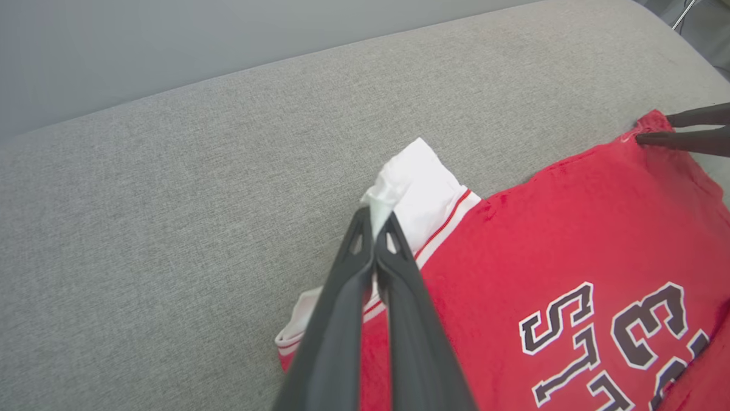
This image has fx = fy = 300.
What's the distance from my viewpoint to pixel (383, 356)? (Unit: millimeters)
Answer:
176
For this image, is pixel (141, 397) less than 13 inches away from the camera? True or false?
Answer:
true
